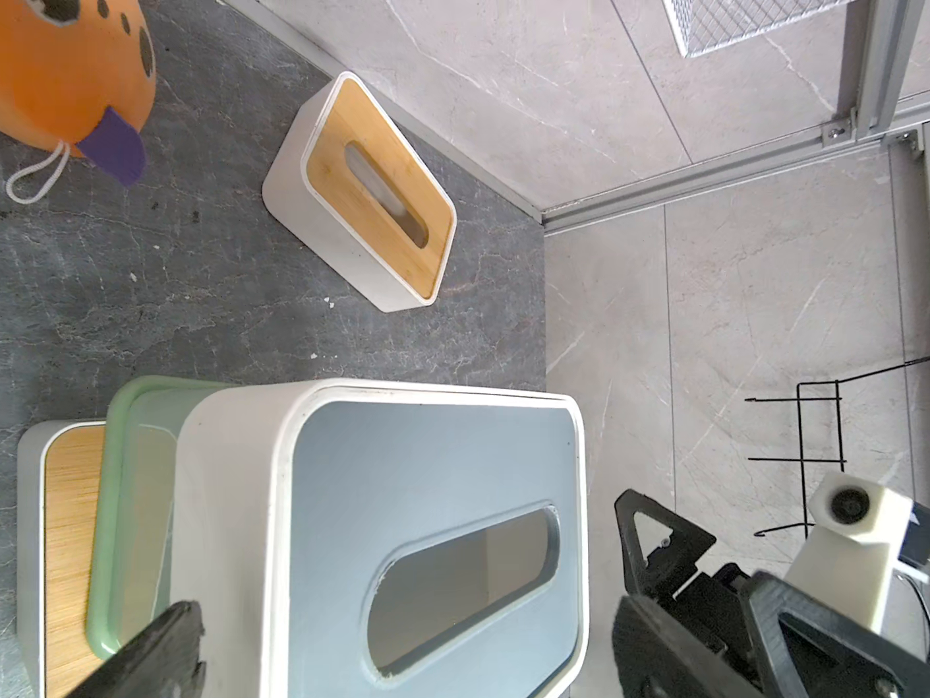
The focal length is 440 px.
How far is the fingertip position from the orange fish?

It measures 273 millimetres.

